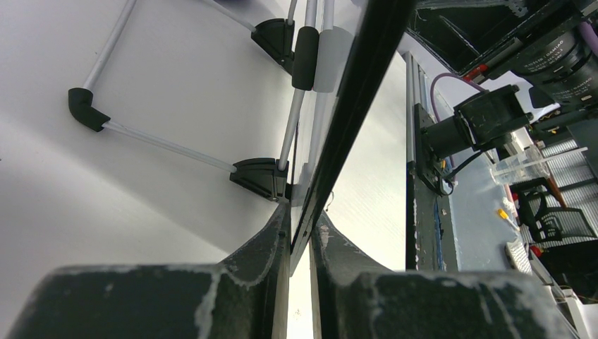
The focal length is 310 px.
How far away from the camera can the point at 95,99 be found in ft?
0.574

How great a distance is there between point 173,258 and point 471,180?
2.274ft

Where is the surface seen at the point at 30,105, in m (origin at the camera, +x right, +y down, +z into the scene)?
(-0.137, -0.033, 0.152)

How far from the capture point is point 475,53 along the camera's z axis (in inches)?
9.96

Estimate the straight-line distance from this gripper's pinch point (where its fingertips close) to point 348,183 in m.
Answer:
0.190

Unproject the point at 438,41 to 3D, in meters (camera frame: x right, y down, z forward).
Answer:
(0.114, -0.110, 0.257)

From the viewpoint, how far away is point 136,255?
6.32 inches

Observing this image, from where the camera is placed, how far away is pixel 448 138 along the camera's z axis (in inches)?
20.12

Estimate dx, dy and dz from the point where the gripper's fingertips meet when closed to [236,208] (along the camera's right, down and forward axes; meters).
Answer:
(-0.046, 0.009, 0.068)

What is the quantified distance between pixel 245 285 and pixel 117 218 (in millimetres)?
150

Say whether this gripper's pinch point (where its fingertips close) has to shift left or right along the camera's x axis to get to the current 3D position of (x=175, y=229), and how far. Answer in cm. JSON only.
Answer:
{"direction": "left", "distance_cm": 7.4}

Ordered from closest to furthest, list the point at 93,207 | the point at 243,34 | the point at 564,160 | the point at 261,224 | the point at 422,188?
the point at 93,207
the point at 261,224
the point at 243,34
the point at 422,188
the point at 564,160

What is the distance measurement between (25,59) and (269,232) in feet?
0.539

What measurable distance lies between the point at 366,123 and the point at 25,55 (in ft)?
1.148

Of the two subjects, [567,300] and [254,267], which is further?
[567,300]

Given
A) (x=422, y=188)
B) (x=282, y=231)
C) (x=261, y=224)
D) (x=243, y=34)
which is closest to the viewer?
(x=282, y=231)

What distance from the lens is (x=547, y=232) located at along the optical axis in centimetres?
351.1

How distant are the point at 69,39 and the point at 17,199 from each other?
3.91 inches

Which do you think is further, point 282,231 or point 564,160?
point 564,160

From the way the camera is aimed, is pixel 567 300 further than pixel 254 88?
Yes

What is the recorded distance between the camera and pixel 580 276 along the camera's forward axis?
111.17 inches

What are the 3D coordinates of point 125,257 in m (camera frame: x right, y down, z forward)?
(-0.093, 0.045, 0.156)

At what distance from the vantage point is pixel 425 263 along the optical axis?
38.5 centimetres

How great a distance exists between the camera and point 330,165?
0.241ft

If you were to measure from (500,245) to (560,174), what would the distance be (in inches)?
173.02

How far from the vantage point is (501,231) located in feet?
2.351

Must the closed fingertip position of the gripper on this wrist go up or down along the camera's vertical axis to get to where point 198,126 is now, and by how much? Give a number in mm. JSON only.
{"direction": "up", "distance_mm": 50}
